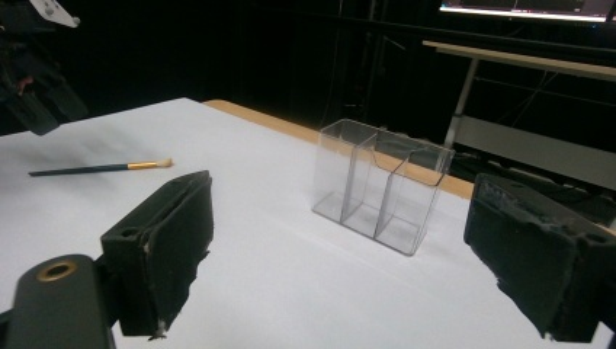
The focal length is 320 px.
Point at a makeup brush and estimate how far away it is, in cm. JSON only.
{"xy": [166, 163], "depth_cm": 43.4}
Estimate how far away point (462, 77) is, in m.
1.834
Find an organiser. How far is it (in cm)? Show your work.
Location: (381, 169)
Edges: (317, 165), (431, 203)
Apparent span = √((431 − 317)² + (203 − 165)²) = 120 px
True span ≈ 12.3 cm
Depth = focal length × true span ÷ apparent span = 320 × 12.3 ÷ 120 = 32.8 cm
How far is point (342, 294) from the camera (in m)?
0.276
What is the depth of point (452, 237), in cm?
35.7
